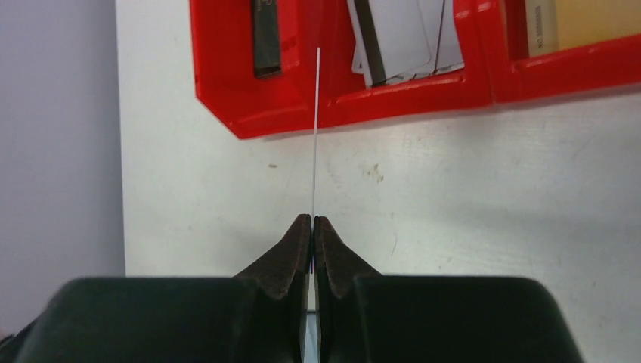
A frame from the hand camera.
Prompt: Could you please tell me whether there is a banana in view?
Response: No, there isn't.

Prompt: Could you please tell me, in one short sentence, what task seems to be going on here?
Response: A thin, flat item seems to be being moved to or from a compartmented organizer.

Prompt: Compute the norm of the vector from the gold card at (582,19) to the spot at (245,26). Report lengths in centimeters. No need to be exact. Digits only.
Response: 28

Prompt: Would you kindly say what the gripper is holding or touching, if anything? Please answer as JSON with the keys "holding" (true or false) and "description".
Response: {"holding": true, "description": "a thin, pale, flat item seen edge-on, possibly a card"}

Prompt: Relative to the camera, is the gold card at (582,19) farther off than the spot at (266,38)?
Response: nope

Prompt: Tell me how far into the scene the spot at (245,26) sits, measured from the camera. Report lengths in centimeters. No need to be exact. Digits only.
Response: 34

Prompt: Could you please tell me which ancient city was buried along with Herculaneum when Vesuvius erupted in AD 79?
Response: Pompeii

